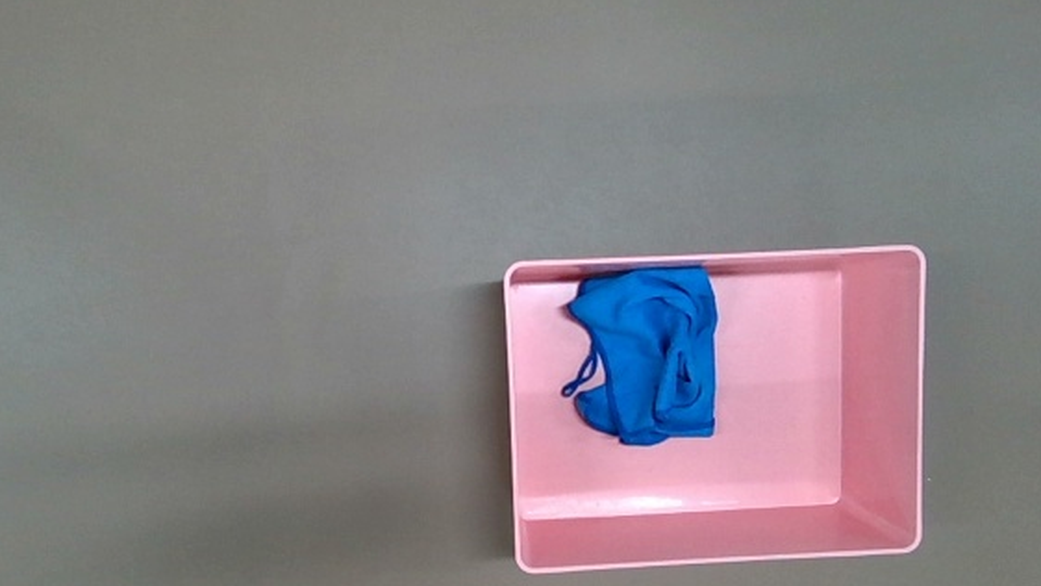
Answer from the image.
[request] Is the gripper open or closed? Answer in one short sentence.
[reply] No gripper can be seen in the photo, so it isn't possible to tell.
[request] What is the length of the blue wad at (654, 381) at its widest or tallest, whichever is longer? Roughly is fine.
[reply] Approximately 155 mm
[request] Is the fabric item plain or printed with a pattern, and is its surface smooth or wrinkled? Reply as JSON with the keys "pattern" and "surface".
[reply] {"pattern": "plain", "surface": "wrinkled"}
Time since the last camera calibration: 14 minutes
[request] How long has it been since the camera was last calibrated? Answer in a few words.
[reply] 14 minutes
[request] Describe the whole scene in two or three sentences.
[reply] A pink rectangular bin sits on a plain grey surface, toward the lower right of the view. Inside it is a crumpled piece of blue fabric with a thin blue cord loop sticking out on its left side. The rest of the surface is empty.
[request] Does a 70 mm opening suffice to grasp the blue wad at (654, 381) across its width? Return a boolean.
[reply] False
